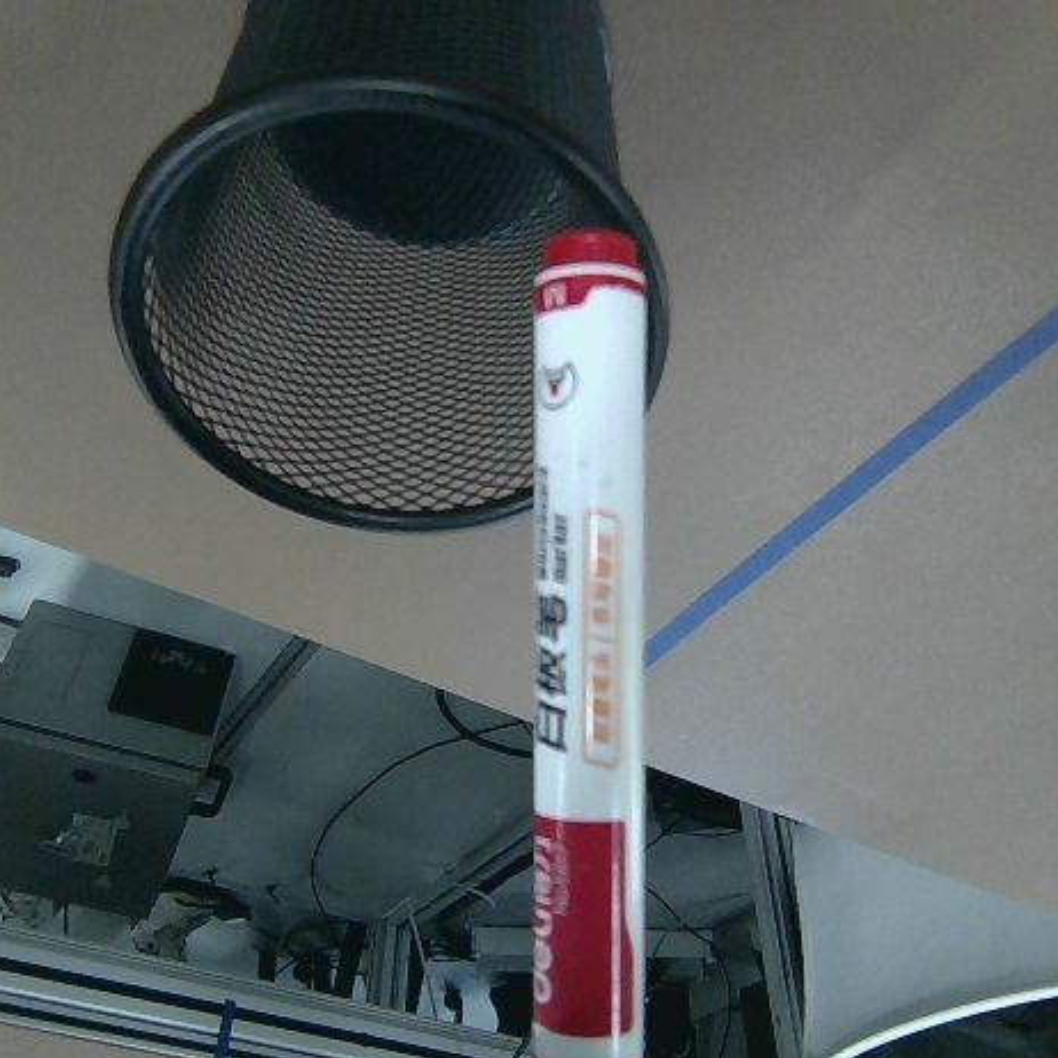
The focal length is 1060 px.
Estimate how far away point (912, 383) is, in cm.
31.5
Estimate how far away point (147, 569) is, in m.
0.38
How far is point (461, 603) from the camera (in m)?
0.39
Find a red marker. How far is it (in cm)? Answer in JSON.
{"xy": [589, 285], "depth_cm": 12.7}
